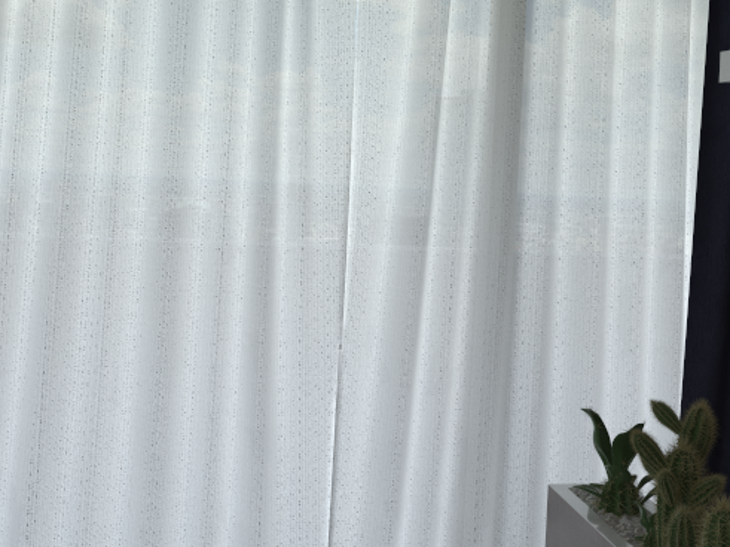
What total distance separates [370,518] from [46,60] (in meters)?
1.42

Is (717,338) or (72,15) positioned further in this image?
(717,338)

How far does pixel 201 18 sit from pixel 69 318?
81 centimetres

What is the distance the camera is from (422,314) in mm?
3489

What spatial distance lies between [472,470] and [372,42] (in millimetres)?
1141

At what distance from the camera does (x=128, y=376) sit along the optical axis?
3.42 metres

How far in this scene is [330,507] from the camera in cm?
347

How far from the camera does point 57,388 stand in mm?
3347

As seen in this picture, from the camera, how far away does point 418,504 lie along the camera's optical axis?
11.5ft

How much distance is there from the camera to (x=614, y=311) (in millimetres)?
3570

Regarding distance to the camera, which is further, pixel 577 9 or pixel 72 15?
pixel 577 9

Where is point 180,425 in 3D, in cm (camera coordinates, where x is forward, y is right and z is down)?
(343, -45, 37)

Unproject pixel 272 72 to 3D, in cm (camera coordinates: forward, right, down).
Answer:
(331, -23, -50)

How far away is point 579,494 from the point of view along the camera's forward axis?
270 centimetres

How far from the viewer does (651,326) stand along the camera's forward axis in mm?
3579

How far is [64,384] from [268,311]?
0.52 meters

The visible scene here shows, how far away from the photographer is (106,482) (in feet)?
11.2

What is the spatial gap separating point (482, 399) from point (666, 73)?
1.00m

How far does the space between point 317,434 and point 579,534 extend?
1.04m

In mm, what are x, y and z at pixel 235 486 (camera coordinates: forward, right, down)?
(3467, -318, 527)
